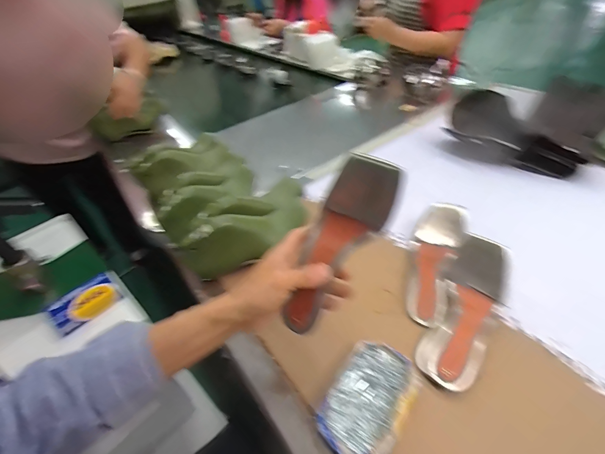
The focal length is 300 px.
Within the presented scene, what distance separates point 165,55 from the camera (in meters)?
1.696

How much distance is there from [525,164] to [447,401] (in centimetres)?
56.7

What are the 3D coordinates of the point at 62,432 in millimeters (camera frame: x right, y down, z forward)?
(-209, 180, 260)

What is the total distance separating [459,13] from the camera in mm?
1217

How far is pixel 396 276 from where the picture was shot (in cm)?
48.3

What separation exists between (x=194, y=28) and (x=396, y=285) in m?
2.708

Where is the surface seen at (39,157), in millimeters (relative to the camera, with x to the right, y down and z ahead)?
(-819, -215, 929)

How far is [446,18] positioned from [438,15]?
34mm

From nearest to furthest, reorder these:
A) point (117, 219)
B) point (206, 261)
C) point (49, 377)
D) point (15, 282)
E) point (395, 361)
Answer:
1. point (49, 377)
2. point (395, 361)
3. point (206, 261)
4. point (15, 282)
5. point (117, 219)

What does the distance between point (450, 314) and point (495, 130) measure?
47.6 centimetres

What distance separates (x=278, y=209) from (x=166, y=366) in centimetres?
32.6

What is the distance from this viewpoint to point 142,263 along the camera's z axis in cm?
146.8

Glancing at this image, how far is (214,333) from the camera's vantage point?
301 mm

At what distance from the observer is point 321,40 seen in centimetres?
132.7

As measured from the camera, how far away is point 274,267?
313 millimetres

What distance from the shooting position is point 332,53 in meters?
1.368

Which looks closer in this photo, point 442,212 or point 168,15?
point 442,212

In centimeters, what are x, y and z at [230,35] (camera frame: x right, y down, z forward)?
(-46.7, -124.5, 194.5)

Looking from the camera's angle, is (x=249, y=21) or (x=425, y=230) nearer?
(x=425, y=230)

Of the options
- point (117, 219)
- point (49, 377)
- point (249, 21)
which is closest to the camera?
point (49, 377)

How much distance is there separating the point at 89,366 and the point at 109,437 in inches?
23.82

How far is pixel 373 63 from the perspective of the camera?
1.074 metres

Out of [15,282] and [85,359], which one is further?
[15,282]
